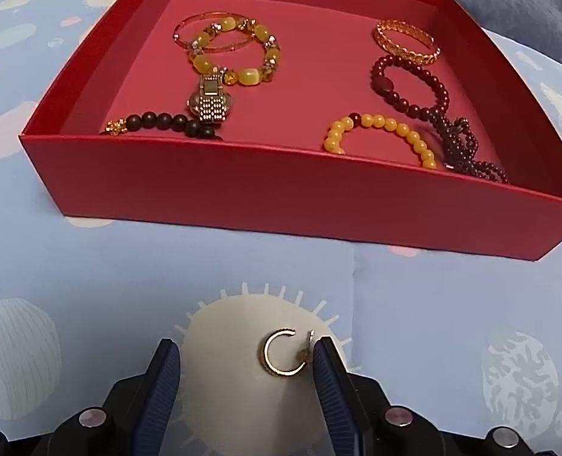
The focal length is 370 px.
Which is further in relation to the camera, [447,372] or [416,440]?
[447,372]

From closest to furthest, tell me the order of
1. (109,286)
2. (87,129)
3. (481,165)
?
(109,286) < (87,129) < (481,165)

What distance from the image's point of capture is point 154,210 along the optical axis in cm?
13.8

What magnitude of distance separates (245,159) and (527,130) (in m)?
0.176

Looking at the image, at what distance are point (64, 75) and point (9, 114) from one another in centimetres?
8.9

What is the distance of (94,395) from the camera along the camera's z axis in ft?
0.350

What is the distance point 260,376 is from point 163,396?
1.49 inches

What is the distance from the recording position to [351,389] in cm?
9.0

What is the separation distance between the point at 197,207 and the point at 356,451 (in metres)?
0.100

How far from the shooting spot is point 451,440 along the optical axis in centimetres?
7.4

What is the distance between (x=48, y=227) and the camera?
0.452ft

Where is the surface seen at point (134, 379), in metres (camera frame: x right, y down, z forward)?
(-0.039, 0.041, 0.089)

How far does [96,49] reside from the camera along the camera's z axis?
15.0 cm

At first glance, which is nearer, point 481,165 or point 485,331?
point 485,331

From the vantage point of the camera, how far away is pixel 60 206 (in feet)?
0.443

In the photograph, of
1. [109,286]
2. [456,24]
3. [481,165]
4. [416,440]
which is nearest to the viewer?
[416,440]

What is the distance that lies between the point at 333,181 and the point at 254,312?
5.5 centimetres

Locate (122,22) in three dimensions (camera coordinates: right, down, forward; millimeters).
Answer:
(-86, -119, 174)

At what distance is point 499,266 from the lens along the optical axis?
0.537 ft

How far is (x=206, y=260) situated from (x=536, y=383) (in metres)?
0.162

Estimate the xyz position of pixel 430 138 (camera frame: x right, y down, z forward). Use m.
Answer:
(0.090, -0.054, 0.206)

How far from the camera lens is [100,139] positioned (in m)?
0.104

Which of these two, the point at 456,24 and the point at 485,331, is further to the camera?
the point at 456,24
